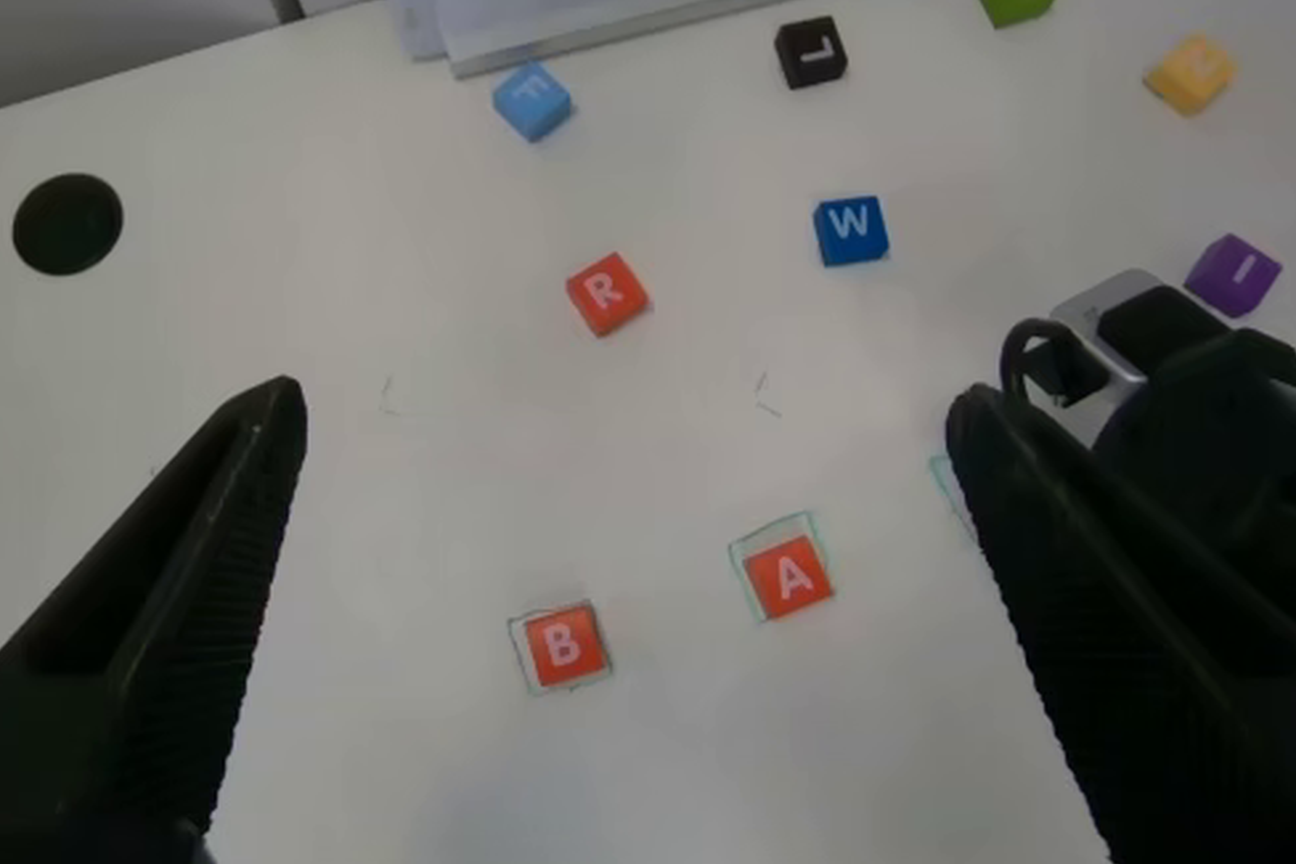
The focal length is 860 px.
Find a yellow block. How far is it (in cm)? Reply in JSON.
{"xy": [1191, 75], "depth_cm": 44.3}
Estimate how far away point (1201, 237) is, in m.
0.44
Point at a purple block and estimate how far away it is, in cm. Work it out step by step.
Location: (1233, 279)
Opposite edges: (1204, 257), (1263, 296)
Size in pixels = sqrt((1263 - 1204)^2 + (296 - 257)^2) = 71 px
Actual size ≈ 3.4 cm
Depth = focal length * actual size / size in pixels = 860 * 3.4 / 71 = 41.2 cm
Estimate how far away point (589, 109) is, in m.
0.46
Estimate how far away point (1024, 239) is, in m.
0.44
